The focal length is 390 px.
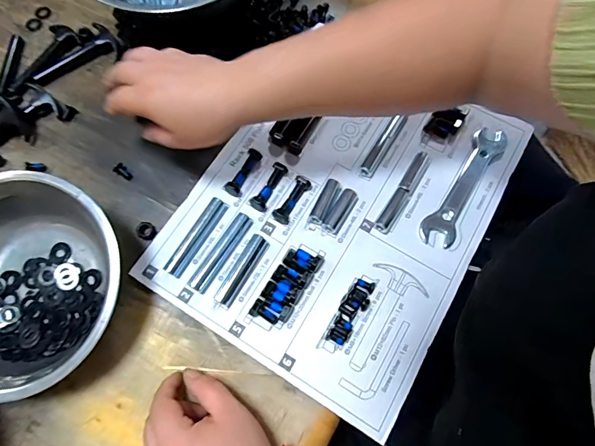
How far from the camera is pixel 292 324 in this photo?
369mm

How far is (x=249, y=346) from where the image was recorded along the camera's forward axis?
36.2 centimetres

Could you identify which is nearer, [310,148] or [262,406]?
[262,406]

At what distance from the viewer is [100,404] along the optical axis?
34.4 cm

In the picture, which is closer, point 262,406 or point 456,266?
point 262,406

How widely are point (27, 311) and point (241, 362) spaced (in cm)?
21.3

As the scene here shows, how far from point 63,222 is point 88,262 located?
0.046 meters

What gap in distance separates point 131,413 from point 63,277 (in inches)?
5.64

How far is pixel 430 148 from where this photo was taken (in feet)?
1.442

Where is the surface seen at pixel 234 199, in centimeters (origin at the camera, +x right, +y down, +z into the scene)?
(-6.6, -2.4, 40.5)

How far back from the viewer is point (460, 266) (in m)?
0.395

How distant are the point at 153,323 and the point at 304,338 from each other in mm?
145

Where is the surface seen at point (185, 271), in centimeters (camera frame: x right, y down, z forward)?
(-11.0, 4.7, 37.9)

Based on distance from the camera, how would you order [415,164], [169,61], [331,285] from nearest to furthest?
[169,61], [331,285], [415,164]

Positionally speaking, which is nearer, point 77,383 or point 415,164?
point 77,383

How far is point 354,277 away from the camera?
1.270 ft

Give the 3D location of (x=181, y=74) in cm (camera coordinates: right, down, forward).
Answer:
(-9.5, -12.2, 31.6)

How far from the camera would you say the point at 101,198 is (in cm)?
40.2

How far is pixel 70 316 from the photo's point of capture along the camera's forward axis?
0.361 m

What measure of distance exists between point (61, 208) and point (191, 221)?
122 mm

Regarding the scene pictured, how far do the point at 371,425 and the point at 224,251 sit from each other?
0.679 feet

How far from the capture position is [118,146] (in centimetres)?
42.7

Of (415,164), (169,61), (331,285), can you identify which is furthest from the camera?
(415,164)
